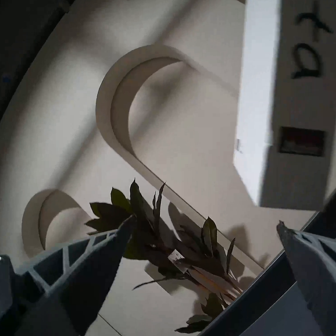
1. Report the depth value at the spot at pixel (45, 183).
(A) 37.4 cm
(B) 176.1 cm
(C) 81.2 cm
B
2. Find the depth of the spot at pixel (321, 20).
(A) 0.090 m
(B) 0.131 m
A
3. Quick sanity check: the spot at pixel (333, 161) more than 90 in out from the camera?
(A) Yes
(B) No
B
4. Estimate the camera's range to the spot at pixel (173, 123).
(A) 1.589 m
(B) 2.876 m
A
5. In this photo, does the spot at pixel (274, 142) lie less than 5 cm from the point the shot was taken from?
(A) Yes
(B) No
B
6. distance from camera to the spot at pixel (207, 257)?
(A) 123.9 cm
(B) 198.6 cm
A
